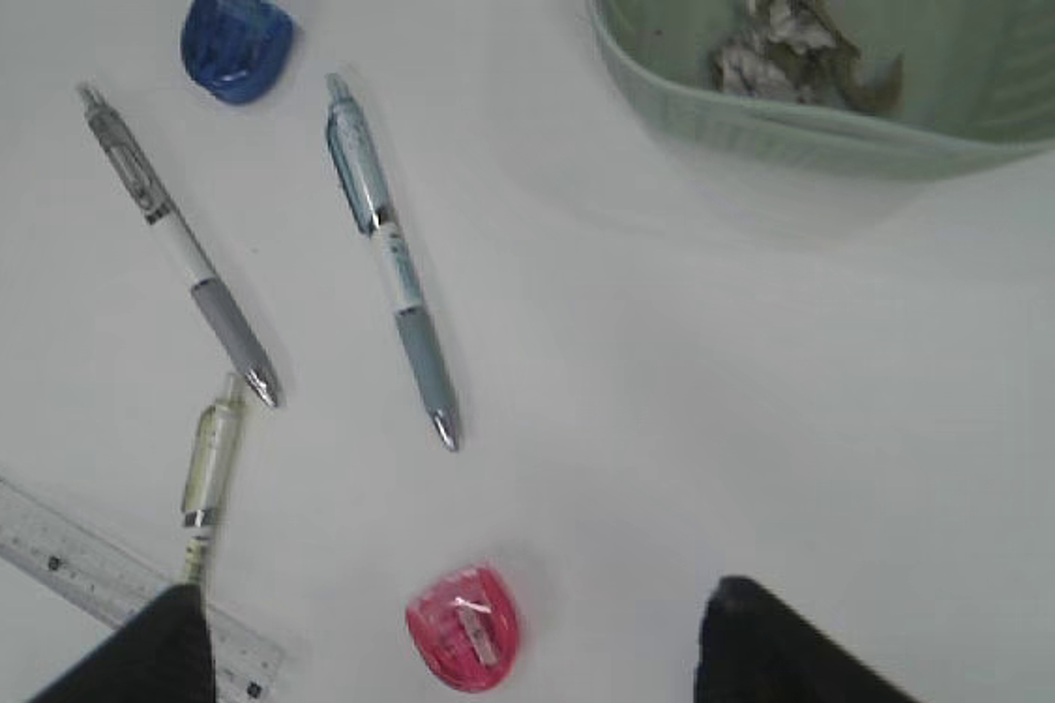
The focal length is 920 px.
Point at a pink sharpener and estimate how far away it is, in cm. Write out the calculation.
Pixel: (461, 623)
Edges: (442, 578), (496, 686)
Span in the image = √((496 − 442)² + (686 − 578)²) = 121 px
True span ≈ 4.3 cm
Depth = focal length × true span / span in the image = 920 × 4.3 / 121 = 32.7 cm
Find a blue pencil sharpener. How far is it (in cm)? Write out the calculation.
Pixel: (237, 42)
Edges: (182, 52), (287, 52)
Span in the image = 287 − 182 = 105 px
True span ≈ 3.9 cm
Depth = focal length × true span / span in the image = 920 × 3.9 / 105 = 34.2 cm
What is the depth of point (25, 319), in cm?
38.5
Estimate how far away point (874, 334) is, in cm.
32.8
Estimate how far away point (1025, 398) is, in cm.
32.0
